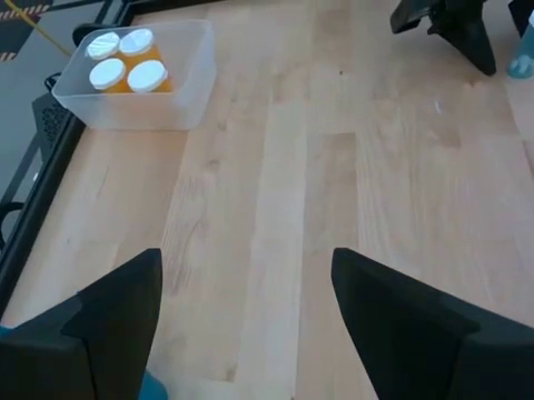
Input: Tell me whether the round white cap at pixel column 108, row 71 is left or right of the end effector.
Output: Left.
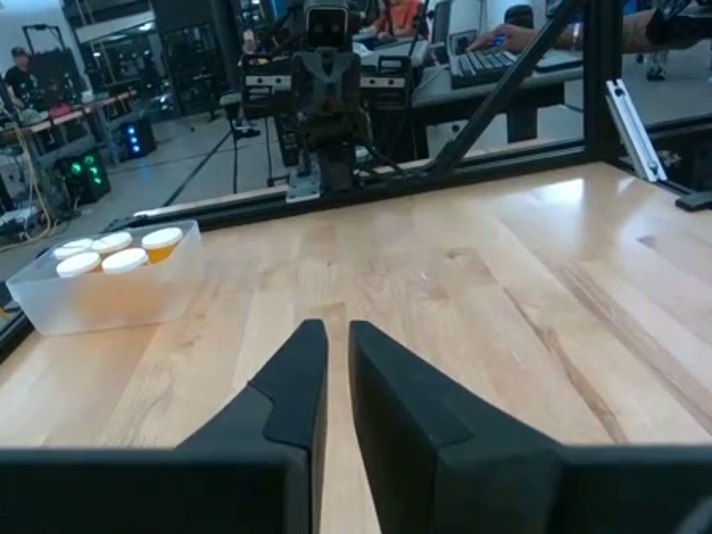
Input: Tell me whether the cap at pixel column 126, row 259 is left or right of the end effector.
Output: Left.
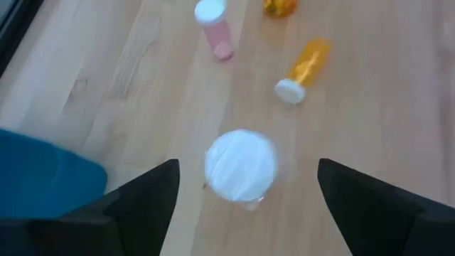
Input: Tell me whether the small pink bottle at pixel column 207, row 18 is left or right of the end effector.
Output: Left.
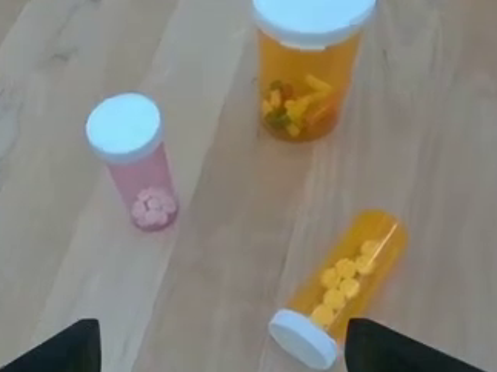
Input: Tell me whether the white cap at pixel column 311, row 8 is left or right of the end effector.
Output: Right.
